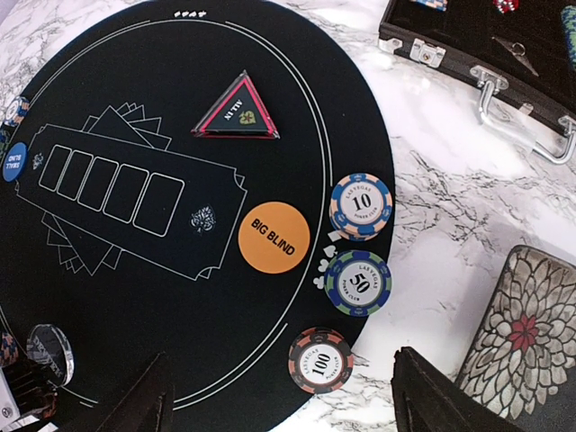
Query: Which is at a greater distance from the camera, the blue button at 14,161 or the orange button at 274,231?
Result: the blue button
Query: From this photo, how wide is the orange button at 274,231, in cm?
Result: around 4.8 cm
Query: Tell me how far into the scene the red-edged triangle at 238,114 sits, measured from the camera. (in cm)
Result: around 23.2 cm
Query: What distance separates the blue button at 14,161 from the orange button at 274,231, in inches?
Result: around 12.5 in
